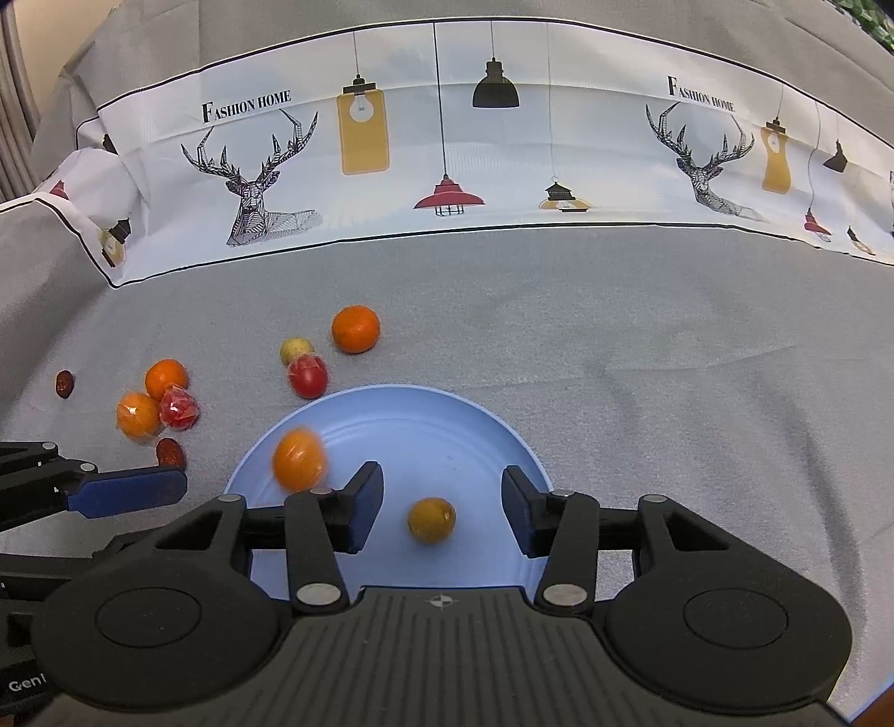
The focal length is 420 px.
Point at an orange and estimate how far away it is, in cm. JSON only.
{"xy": [355, 326], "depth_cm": 32.1}
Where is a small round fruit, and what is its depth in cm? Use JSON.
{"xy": [299, 458], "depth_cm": 22.6}
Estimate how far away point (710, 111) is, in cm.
40.8
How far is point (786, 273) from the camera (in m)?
0.376
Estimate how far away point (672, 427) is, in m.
0.267
